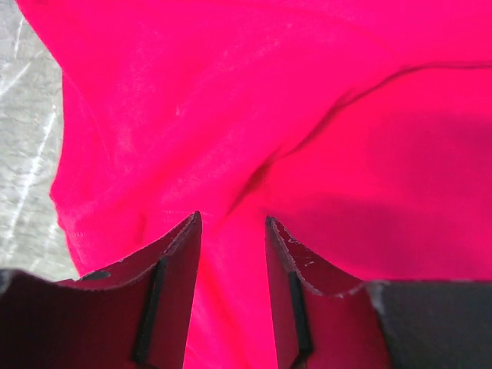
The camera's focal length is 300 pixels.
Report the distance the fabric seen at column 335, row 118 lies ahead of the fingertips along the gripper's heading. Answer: about 5.0 cm
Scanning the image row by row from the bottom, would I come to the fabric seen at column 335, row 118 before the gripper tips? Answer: no
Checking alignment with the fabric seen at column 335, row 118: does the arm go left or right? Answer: right
